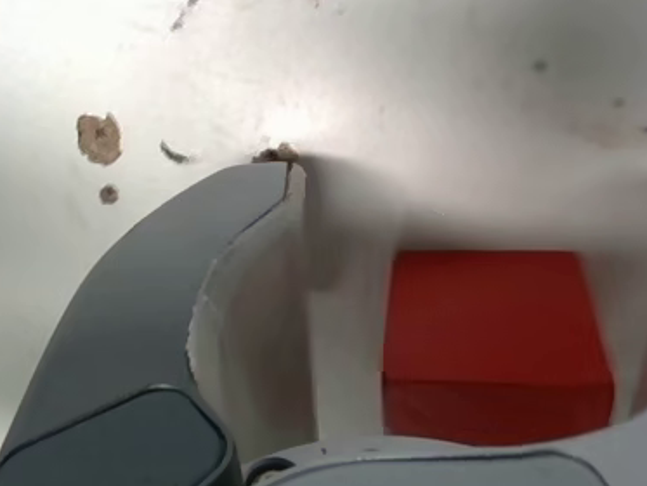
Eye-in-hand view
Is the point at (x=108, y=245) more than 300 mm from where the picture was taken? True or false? false
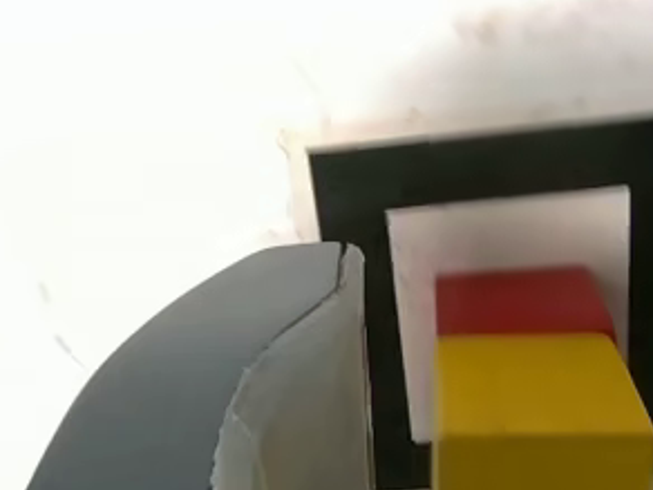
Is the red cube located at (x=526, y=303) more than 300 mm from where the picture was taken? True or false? false
